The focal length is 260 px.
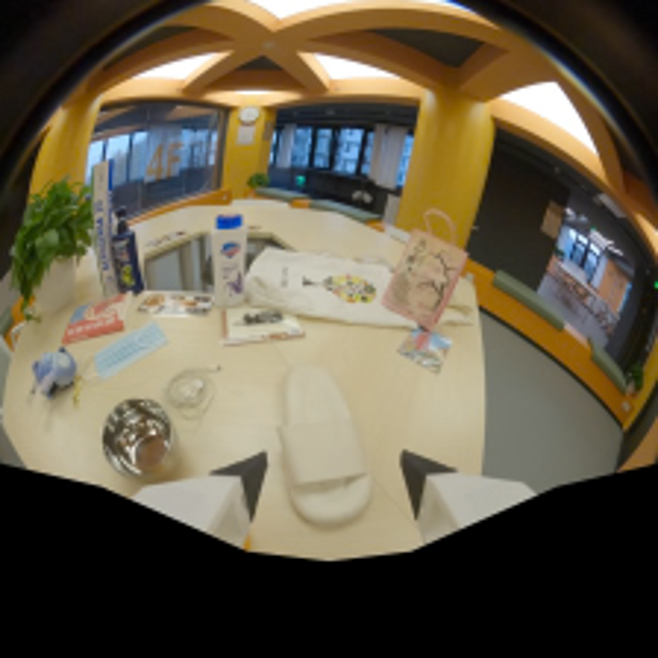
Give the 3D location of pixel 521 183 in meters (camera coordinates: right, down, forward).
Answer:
(2.825, -2.168, 2.424)

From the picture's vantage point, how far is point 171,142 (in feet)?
7.892

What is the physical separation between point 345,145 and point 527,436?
572.5 cm

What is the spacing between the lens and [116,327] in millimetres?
414

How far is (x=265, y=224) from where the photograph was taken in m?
1.104

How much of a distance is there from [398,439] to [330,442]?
0.394 ft

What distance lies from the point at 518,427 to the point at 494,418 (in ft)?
0.786

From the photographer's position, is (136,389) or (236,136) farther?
(236,136)

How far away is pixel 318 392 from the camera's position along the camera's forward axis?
0.377m

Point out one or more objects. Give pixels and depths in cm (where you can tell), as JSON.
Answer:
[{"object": "white shoe", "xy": [318, 442], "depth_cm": 28.8}, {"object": "white bag", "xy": [330, 286], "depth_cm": 67.9}, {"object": "clear glass dish", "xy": [189, 392]}, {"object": "bottle", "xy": [230, 257], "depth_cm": 48.2}, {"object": "plant", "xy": [54, 233]}, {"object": "shiny metal bowl", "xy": [136, 436], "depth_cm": 22.6}]

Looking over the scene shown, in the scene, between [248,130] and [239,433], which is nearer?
[239,433]

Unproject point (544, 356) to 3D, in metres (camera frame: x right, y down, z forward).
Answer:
(2.466, 0.299, 2.129)

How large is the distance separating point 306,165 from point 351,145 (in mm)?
1234

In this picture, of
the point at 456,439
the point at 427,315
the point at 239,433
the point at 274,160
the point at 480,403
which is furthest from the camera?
the point at 274,160

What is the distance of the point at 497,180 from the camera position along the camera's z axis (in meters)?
2.658

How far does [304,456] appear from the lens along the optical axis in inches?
10.57

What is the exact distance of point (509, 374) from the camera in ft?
5.920

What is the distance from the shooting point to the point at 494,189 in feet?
9.045
